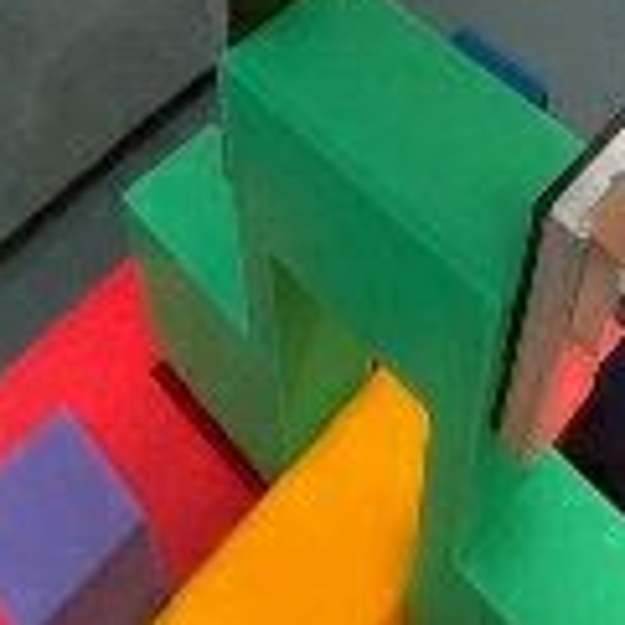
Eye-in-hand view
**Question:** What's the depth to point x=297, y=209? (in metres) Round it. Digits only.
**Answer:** 0.15

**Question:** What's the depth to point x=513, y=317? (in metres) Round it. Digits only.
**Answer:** 0.12

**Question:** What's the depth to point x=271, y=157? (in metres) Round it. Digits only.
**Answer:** 0.15

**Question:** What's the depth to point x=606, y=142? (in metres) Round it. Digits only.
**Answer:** 0.11

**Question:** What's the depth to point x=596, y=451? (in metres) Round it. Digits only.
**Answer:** 0.22

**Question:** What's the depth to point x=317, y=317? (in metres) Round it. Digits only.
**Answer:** 0.19

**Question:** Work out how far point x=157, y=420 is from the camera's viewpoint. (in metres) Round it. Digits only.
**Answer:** 0.24

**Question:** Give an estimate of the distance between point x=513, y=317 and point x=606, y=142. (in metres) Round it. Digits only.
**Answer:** 0.02

